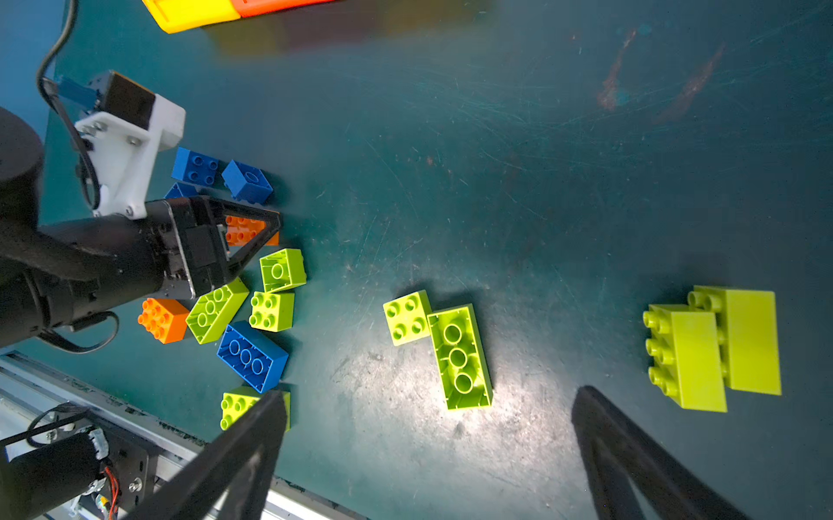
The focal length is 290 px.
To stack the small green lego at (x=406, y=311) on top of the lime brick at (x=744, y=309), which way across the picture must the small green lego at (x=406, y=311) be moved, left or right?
right

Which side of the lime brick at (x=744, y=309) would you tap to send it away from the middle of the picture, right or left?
left

